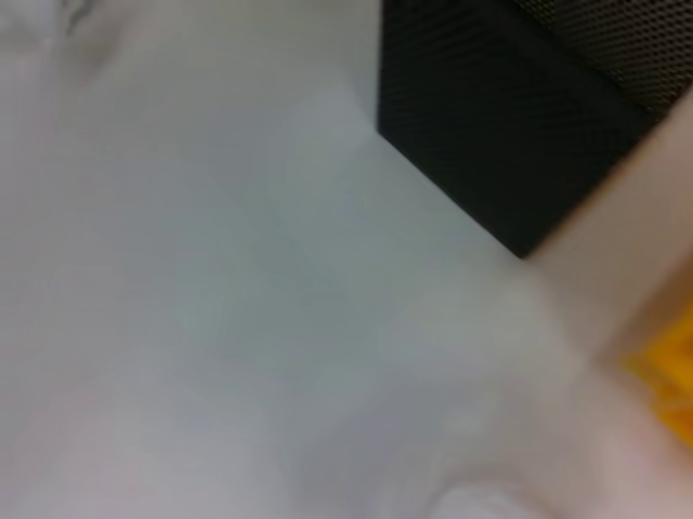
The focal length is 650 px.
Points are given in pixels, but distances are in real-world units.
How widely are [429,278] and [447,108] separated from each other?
66 millimetres

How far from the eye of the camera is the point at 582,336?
0.219 meters

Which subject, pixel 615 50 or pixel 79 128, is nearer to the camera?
pixel 615 50

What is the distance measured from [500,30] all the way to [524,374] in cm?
12.0

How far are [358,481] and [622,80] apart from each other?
142 mm

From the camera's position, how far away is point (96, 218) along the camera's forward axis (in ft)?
0.766

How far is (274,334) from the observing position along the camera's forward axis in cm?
22.2

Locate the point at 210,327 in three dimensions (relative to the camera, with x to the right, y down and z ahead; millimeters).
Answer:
(-49, 22, 223)

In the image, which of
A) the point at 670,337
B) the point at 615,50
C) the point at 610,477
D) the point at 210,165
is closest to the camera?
the point at 615,50

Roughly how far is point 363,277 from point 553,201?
74mm

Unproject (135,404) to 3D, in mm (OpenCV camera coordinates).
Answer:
(-72, 47, 217)

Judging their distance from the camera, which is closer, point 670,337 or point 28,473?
point 670,337

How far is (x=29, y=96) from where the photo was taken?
0.805 feet

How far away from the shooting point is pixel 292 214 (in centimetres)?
23.2

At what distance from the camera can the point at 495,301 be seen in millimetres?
223

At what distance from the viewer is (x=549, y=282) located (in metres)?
0.224

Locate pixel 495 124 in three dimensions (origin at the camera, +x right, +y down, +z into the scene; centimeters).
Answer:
(3.6, -3.5, 16.8)

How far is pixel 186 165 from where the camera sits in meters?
0.238

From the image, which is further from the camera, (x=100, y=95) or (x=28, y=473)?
(x=100, y=95)

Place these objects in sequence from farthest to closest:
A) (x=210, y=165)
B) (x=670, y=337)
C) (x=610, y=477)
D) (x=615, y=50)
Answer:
1. (x=210, y=165)
2. (x=610, y=477)
3. (x=670, y=337)
4. (x=615, y=50)

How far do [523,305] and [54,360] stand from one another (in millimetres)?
159

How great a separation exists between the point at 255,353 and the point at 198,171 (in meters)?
0.069

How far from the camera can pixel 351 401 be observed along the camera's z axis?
21.6 centimetres
